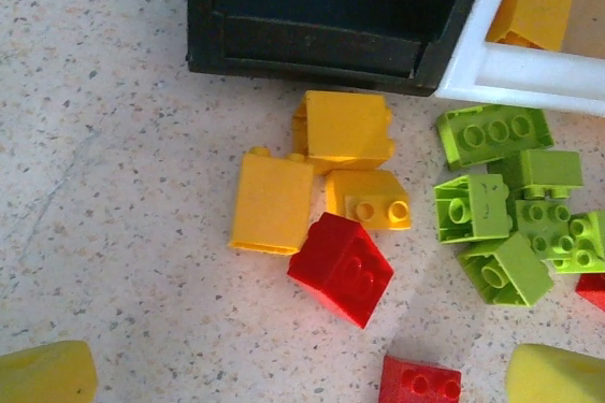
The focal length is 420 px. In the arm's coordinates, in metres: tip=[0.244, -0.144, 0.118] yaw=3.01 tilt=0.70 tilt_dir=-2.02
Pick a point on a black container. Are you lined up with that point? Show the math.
Black container: pixel (326, 9)
Going straight down, the gripper lands at: (242, 325)
Offset right in the picture ≈ 0.040 m
Offset up in the picture ≈ 0.169 m
Picture right, in the arm's axes = (cos(yaw), sin(yaw)) = (cos(3.01), sin(3.01)) = (-0.991, 0.131)
Picture up, in the arm's axes = (-sin(yaw), cos(yaw)) = (-0.131, -0.991)
Move = offset right × picture right + offset up × picture up = 0.040 × (-0.991, 0.131) + 0.169 × (-0.131, -0.991) = (-0.062, -0.162) m
Target = tip + move = (0.244, -0.144) + (-0.062, -0.162) = (0.182, -0.306) m
Distance to move = √((-0.062)² + (-0.162)²) = 0.173 m
Lined up (within 0.02 m)? 0.173 ≥ 0.02, so no
